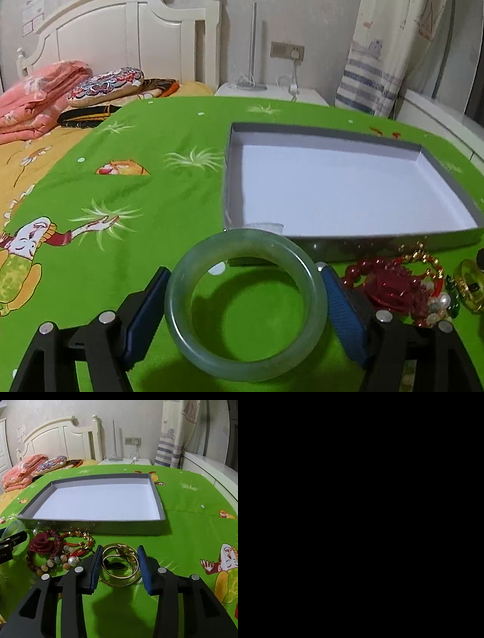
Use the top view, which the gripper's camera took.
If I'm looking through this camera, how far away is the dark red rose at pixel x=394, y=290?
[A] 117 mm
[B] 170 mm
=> [A] 117 mm
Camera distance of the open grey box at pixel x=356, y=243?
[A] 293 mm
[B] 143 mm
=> [B] 143 mm
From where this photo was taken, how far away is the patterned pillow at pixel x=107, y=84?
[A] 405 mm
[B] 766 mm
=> [B] 766 mm
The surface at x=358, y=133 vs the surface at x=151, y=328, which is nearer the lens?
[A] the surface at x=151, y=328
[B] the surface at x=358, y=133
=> [A] the surface at x=151, y=328
